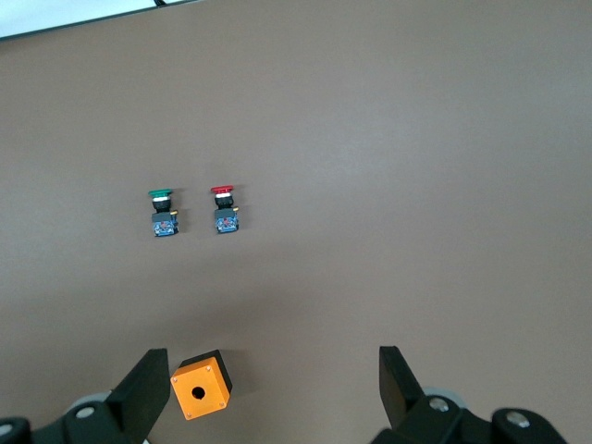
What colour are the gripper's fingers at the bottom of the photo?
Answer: The gripper's fingers are black.
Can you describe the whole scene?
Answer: A mostly bare, plain surface holds two small upright-looking parts side by side, one with a green top and one with a red top. Nearer the camera, a block with a round dark hole in its face sits beside the left finger of a gripper.
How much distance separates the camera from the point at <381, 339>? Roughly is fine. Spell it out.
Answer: twenty-five inches
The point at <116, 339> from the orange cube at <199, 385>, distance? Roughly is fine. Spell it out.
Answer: seven inches
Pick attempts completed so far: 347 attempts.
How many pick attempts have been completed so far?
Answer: So far, 347 attempts have been completed.
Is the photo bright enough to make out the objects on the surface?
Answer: Yes, the lighting is bright enough to see the objects clearly.
